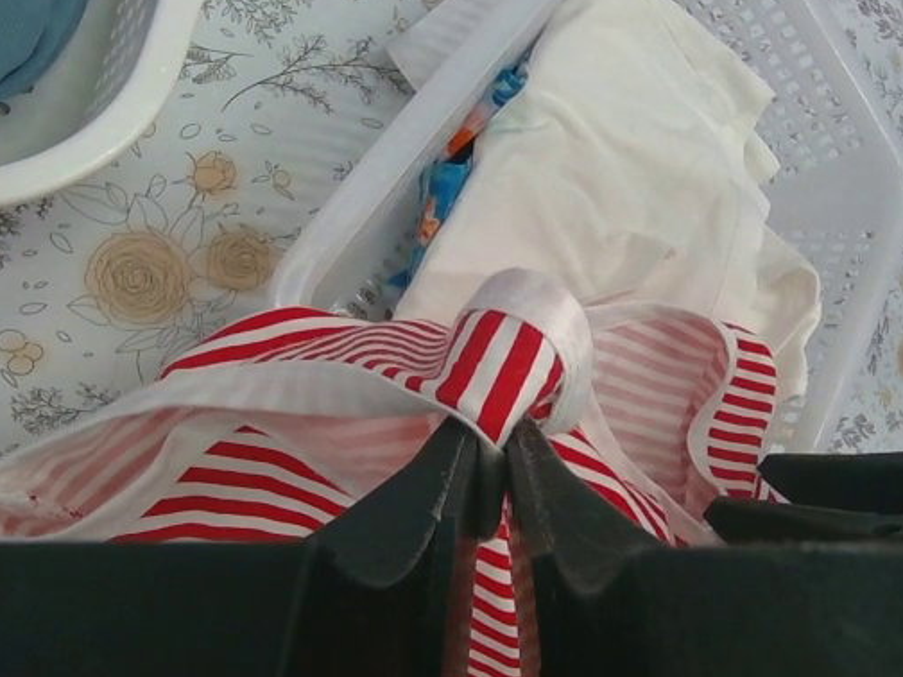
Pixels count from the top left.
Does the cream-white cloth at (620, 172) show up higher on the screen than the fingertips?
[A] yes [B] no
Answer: A
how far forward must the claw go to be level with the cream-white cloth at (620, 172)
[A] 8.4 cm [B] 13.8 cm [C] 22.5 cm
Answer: C
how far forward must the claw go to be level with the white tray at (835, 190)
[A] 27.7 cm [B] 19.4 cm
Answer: A
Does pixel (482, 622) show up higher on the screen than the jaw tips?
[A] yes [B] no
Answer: B
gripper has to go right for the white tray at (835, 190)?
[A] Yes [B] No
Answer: A
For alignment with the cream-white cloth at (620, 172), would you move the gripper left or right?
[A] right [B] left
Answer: A
